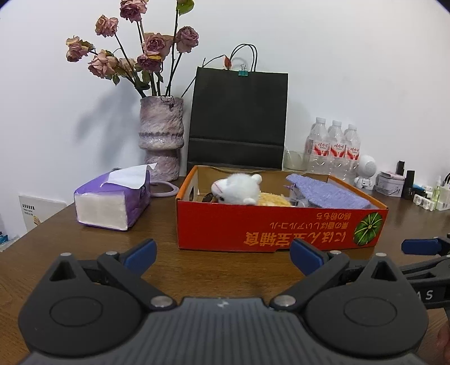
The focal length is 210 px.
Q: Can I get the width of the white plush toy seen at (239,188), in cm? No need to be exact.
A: About 4cm.
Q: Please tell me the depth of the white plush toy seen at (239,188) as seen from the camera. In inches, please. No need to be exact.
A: Roughly 10in from the viewpoint.
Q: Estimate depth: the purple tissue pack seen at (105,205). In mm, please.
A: 288mm.
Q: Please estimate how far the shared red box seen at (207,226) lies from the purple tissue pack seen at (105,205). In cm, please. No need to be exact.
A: The distance is about 16cm.
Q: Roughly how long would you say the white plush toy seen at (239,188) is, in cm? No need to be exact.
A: Around 6cm long.
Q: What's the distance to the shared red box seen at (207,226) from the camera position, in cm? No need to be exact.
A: I'd estimate 26cm.
